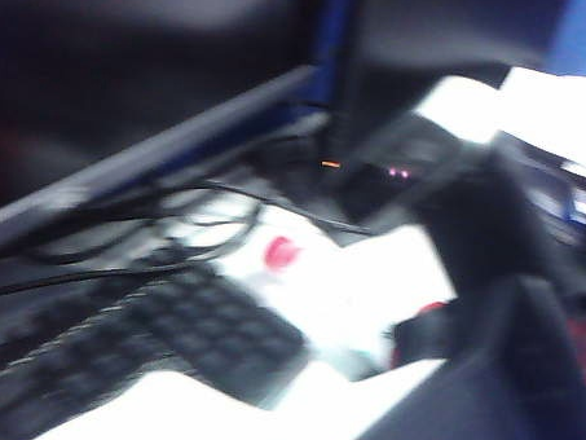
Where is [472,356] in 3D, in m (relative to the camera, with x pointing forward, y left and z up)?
(0.176, -0.055, -0.041)

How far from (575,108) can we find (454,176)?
43.3cm

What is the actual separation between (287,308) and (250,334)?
102mm

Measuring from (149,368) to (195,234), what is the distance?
20.4 centimetres

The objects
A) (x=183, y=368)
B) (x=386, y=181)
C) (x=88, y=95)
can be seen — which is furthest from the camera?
(x=183, y=368)

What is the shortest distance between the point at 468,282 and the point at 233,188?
372 mm

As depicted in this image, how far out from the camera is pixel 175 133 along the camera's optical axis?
1.197ft

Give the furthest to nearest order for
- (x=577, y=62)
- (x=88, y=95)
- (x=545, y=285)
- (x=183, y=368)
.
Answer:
(x=577, y=62)
(x=183, y=368)
(x=88, y=95)
(x=545, y=285)

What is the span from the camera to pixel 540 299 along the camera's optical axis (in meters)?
0.175

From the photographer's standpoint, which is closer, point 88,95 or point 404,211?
point 404,211

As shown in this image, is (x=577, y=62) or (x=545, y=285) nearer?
(x=545, y=285)

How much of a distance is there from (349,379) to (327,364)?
0.065 ft

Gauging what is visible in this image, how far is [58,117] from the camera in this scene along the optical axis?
27.6 centimetres

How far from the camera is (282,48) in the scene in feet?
1.530

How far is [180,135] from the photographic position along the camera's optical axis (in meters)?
0.371

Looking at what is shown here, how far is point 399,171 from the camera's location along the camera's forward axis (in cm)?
20.7

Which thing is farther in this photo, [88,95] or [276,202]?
[276,202]

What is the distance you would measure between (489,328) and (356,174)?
76mm

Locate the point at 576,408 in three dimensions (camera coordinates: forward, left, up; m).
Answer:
(0.174, -0.085, -0.057)

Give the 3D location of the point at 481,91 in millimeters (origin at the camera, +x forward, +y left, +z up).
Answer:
(195, -62, 42)

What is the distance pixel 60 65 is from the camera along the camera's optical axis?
10.50 inches

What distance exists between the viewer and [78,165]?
0.298 metres

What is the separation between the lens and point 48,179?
11.13 inches
